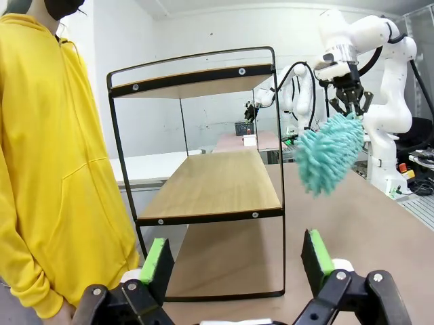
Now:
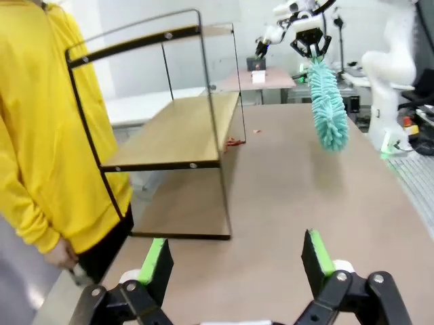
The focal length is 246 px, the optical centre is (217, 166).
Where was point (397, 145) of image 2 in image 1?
[398, 191]
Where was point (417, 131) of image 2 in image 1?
[413, 175]
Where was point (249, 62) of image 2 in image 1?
[237, 127]
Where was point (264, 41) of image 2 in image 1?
[254, 105]
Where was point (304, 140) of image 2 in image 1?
[318, 194]
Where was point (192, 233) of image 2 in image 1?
[235, 293]
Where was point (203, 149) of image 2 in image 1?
[258, 198]
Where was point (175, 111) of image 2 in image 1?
[196, 166]
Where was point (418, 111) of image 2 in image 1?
[410, 157]
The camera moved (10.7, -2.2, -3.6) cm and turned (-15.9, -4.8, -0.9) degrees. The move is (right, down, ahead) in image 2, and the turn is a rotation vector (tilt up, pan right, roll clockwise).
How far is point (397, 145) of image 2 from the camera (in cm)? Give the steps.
In image 1: (398, 191)
Lens distortion: too large to triangulate
Depth ≈ 77.8 cm
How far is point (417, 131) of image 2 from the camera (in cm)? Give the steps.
In image 1: (413, 175)
Lens distortion: too large to triangulate
Depth ≈ 83.3 cm
